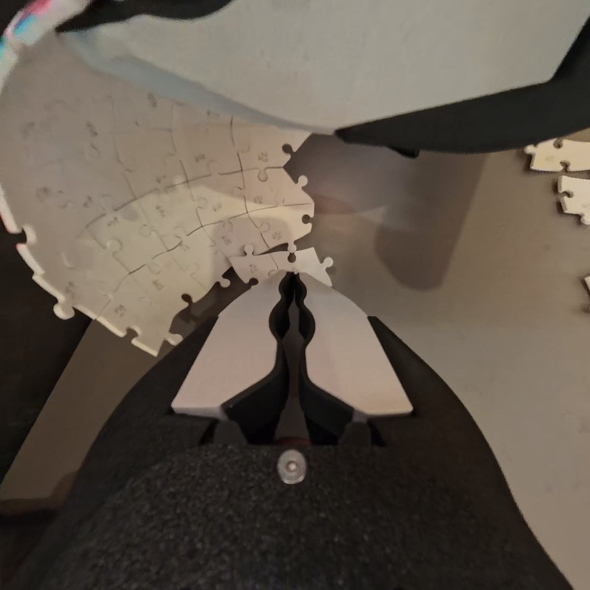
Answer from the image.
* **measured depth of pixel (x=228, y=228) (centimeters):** 14.4
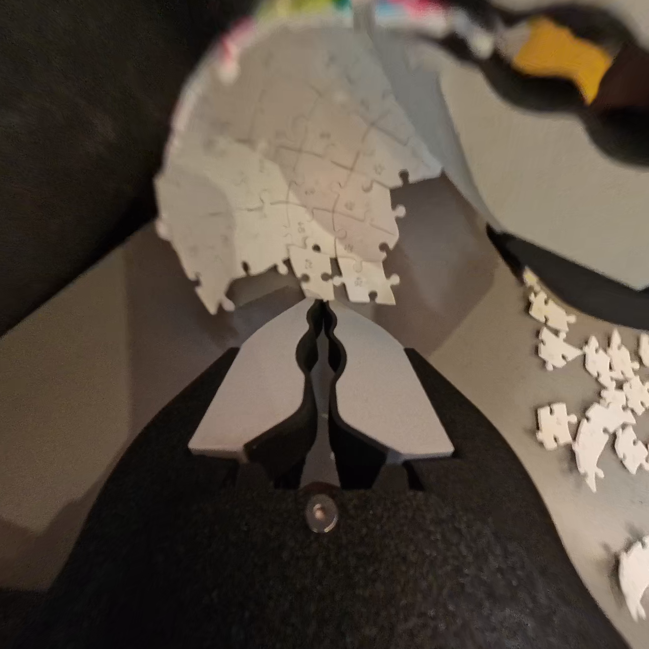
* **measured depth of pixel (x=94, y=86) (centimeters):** 10.1
